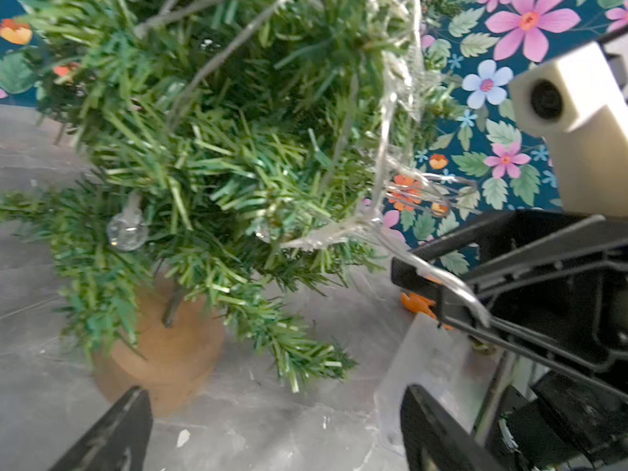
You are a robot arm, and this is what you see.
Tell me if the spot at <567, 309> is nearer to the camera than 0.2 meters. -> yes
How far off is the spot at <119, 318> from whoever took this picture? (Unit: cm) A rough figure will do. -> 13 centimeters
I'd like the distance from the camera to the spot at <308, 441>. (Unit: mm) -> 331 millimeters
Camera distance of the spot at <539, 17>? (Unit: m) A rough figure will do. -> 0.64 meters
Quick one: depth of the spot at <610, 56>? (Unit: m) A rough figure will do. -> 0.16 meters
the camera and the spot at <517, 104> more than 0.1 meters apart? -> yes
